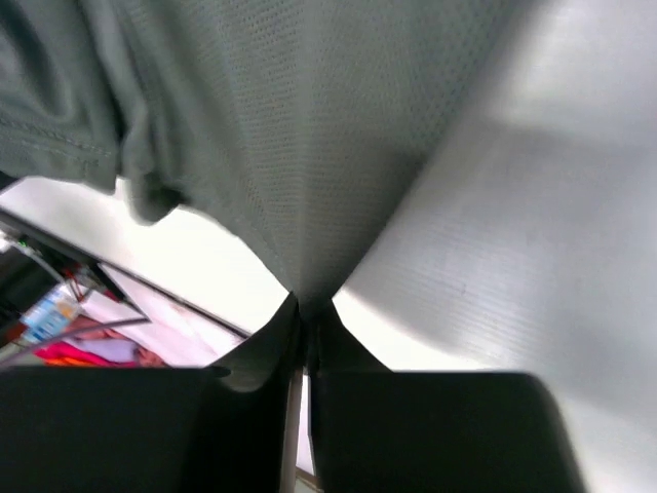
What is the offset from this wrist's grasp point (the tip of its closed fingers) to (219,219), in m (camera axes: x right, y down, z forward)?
(-0.039, -0.030, 0.017)

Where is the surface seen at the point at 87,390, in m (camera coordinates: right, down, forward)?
(-0.020, 0.011, 0.032)

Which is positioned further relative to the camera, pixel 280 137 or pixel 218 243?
pixel 218 243

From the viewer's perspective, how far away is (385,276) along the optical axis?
0.488 ft

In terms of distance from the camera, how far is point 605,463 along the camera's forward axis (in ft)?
0.541

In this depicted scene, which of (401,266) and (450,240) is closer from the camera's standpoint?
(450,240)

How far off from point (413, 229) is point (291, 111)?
0.050 meters

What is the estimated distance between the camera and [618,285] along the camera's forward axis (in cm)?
9.9

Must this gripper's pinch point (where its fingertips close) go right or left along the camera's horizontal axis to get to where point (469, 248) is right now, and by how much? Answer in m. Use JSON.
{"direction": "right", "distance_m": 0.047}

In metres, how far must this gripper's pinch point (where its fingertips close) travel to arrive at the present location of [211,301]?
0.152

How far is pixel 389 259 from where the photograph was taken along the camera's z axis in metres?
0.139

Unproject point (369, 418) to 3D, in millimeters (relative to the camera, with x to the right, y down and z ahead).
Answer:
(3, 13, 31)

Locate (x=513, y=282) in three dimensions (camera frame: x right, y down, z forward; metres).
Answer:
(0.054, 0.009, 0.117)

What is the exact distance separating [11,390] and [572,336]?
134mm

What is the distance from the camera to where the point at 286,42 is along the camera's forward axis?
9.5 cm

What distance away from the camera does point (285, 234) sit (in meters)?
0.133

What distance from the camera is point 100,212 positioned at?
0.265 m

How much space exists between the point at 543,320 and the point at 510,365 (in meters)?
0.034

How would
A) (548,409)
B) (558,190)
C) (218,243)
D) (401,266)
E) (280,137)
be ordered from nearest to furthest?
(548,409), (558,190), (280,137), (401,266), (218,243)

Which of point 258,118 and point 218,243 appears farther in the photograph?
point 218,243

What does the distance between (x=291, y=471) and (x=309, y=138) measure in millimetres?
78

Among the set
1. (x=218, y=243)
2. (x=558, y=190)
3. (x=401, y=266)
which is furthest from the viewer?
(x=218, y=243)

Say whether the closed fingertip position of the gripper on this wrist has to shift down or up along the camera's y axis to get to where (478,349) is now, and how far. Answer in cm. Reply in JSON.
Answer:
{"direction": "down", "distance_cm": 2.0}

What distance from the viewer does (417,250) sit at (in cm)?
12.8

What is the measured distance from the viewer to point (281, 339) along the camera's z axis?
9.4 centimetres

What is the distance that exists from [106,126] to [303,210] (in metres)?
0.091

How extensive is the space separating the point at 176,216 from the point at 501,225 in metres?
0.161
